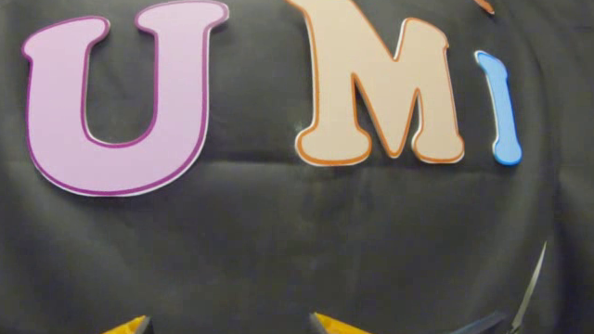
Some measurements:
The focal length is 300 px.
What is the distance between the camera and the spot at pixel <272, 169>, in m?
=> 0.363 m
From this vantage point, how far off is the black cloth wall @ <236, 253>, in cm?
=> 35.0 cm
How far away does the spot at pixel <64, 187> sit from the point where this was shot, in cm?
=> 29.7 cm
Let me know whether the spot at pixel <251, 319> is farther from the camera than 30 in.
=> Nope
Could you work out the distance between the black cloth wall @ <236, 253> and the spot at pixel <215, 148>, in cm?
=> 14.8 cm
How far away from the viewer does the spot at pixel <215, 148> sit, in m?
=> 0.345 m
